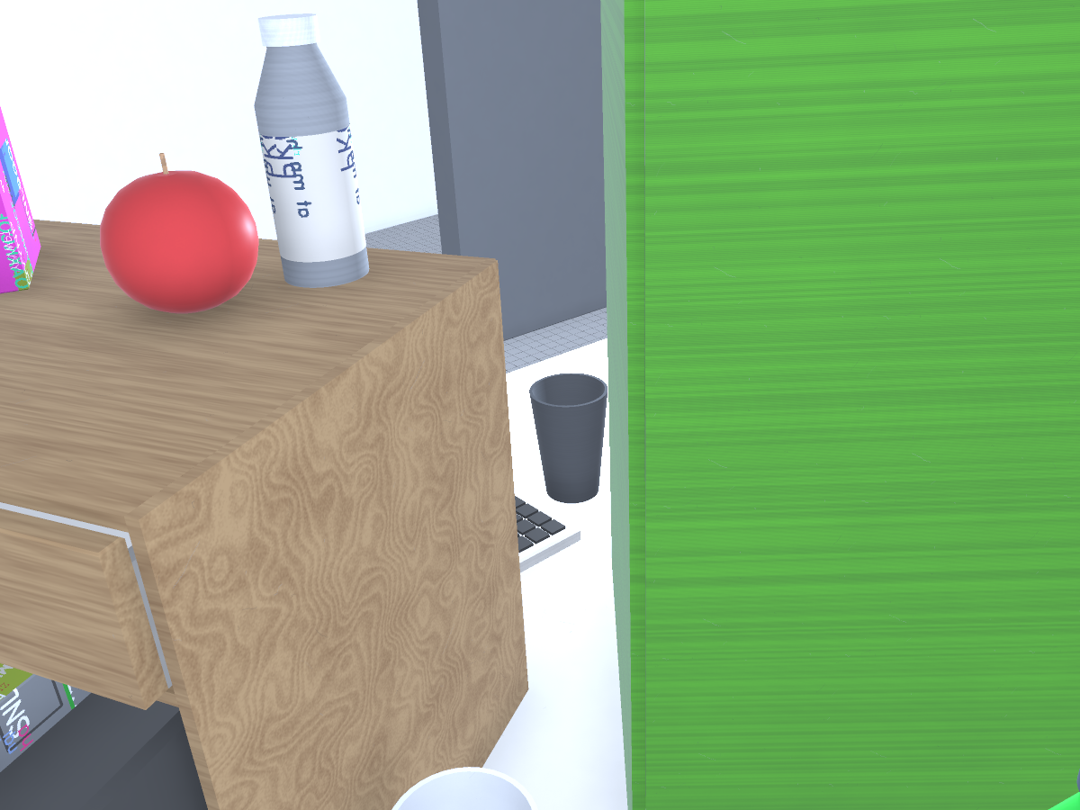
Prompt: Tell me how far into the scene the bottle at column 309, row 157 sits, measured from the camera. In m, please. Digits only.
Response: 0.510

Prompt: Estimate the distance that separates point column 358, row 167 and the cup at column 570, row 433. In m, please. Digits only.
Response: 3.392

Prompt: How far apart, point to point, are the bottle at column 309, row 157 and point column 496, row 447? In m, please. Digits only.
Response: 0.206

Prompt: Measure the straight-line distance from point column 760, row 85 to point column 445, row 730. In m, please. Digits only.
Response: 0.416

Prompt: Guess how far point column 358, row 167 is from the lens. In m, please. Digits only.
Response: 4.037

Prompt: Which is the more faraway one, point column 495, row 570 or the cup at column 570, row 433?
Response: cup at column 570, row 433

Prompt: What is the depth value of point column 445, row 730? In m, please. Digits only.
Response: 0.589

